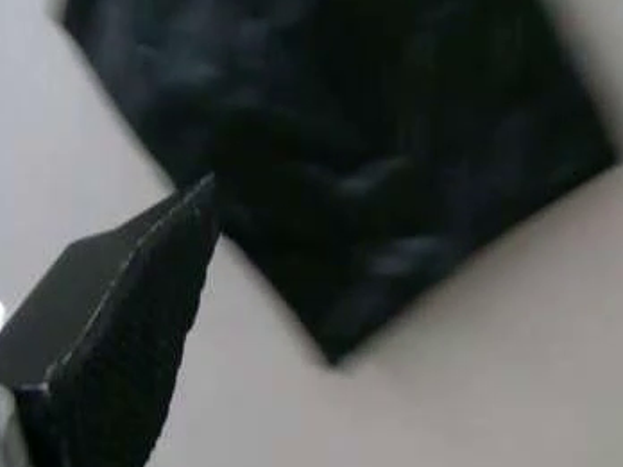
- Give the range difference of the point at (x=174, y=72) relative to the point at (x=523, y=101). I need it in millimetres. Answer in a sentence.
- The range offset of the point at (x=174, y=72) beyond the point at (x=523, y=101) is 82 mm.
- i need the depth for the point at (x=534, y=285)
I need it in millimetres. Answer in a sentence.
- The point at (x=534, y=285) lies at roughly 460 mm from the camera.
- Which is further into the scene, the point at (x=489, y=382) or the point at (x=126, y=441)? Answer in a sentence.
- In terms of distance to the camera, between the point at (x=489, y=382) and the point at (x=126, y=441) the larger belongs to the point at (x=489, y=382).
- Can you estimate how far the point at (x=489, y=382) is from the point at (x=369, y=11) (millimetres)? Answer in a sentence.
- The point at (x=489, y=382) lies at a distance from the point at (x=369, y=11) of about 287 mm.
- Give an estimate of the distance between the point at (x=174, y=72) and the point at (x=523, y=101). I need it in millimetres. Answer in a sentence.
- As the crow flies, the point at (x=174, y=72) to the point at (x=523, y=101) is 251 mm.
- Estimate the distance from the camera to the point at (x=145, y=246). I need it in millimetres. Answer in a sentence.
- The distance from the camera to the point at (x=145, y=246) is 96 mm.
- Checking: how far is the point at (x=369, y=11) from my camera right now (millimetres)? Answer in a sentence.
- The z-distance from the camera to the point at (x=369, y=11) is 376 mm.
